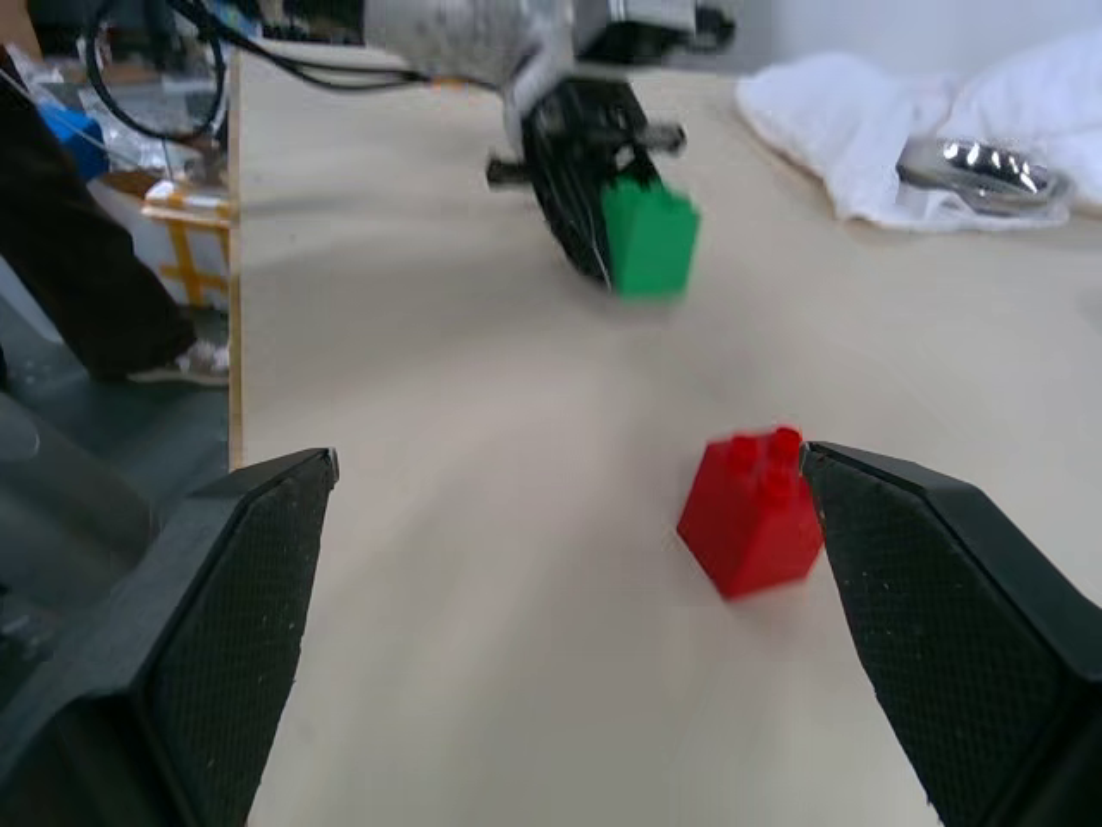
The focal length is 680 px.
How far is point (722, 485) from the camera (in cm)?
19.6
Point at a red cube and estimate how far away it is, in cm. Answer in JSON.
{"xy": [751, 512], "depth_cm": 18.4}
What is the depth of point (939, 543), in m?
0.070
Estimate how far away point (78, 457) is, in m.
0.439
